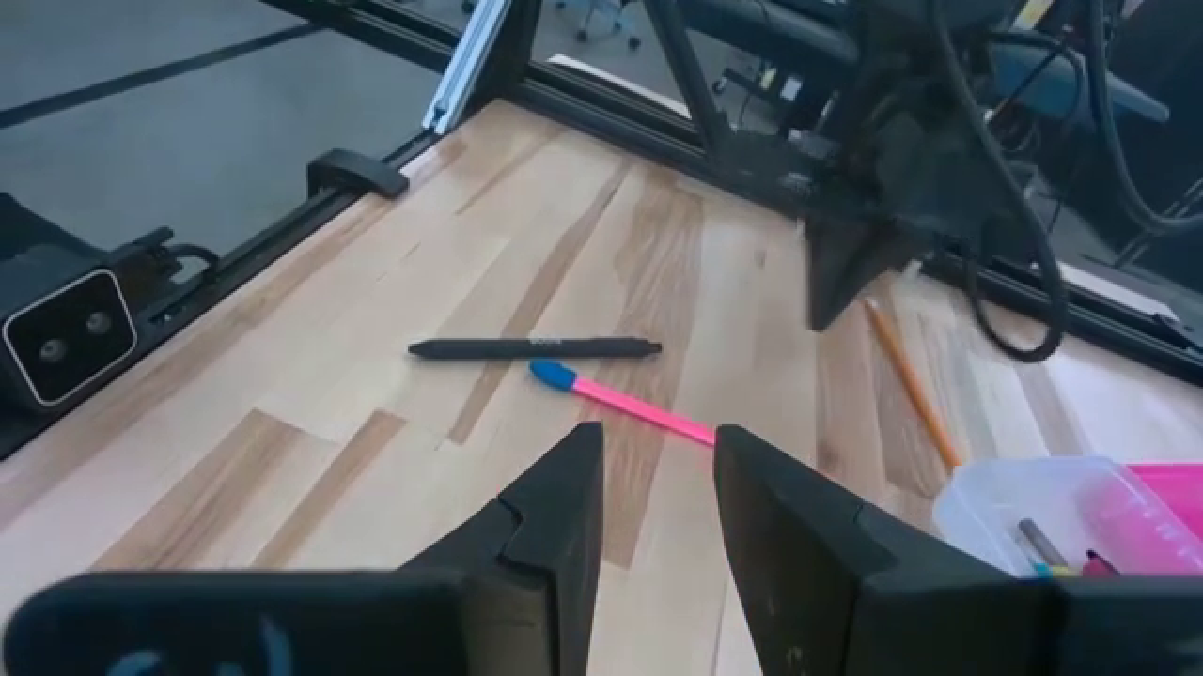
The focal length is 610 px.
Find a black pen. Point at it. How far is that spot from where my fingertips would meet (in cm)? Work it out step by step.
Where the fingertips would meet: pixel (662, 447), depth ≈ 10.9 cm
Black pen: pixel (457, 348), depth ≈ 31.7 cm
Forward = object depth - fingertip depth = 31.7 - 10.9 = 20.8 cm
Right of the fingertips ≈ -8.5 cm
Down from the fingertips ≈ -1.6 cm
Straight-line distance = √(forward² + right² + down²) = √(20.8² + (-8.5)² + (-1.6)²) = 22.5 cm
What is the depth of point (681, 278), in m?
0.44
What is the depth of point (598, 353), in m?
0.35
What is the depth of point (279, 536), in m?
0.23
